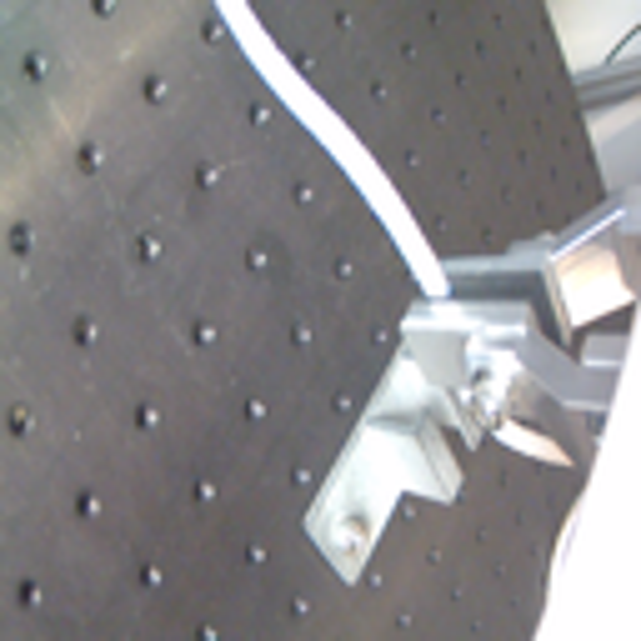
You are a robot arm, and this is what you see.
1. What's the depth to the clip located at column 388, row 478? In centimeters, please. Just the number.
19
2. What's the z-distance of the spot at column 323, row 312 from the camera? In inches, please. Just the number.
7
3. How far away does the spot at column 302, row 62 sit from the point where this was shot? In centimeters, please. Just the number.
17
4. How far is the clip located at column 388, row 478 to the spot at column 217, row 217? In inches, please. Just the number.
4
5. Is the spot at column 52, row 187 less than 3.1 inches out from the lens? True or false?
false
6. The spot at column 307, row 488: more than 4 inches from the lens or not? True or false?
true
